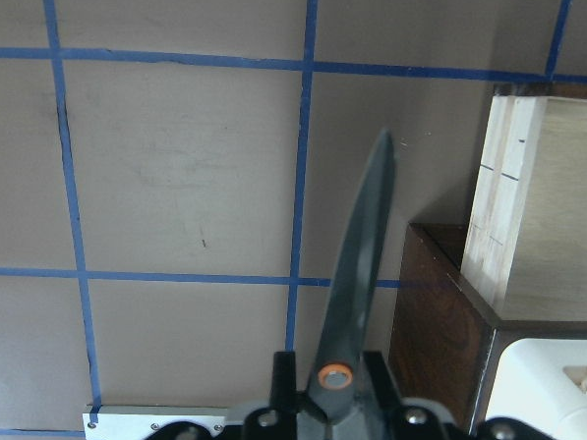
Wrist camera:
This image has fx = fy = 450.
[request] Estimate, in the real 3D scene, the distance from pixel (16, 259) to the dark blade located at (364, 274). Use cm.
[reply] 50.5
[request] Order the dark blade located at (364, 274) and pixel (259, 299) by distance to the camera: which is closest?
[reply] dark blade located at (364, 274)
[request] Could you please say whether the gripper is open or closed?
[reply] The gripper appears to be closed, as no clear gap can be seen between any fingers.
[request] Is pixel (317, 364) or pixel (148, 20) the nearer one?
[reply] pixel (317, 364)
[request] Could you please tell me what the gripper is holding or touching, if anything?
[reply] Unclear; perhaps a dark, blade-like piece
[request] If you stretched a string from pixel (317, 364) straight to pixel (160, 9), how long would it be in cm?
[reply] 39.0
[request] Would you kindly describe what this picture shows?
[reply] A camera looks down past a gripper with a dark, tapered, blade-like piece pointing forward over a greyish surface crossed by blue lines, with a dark brown wooden box-like object and some white and pale items on the right.
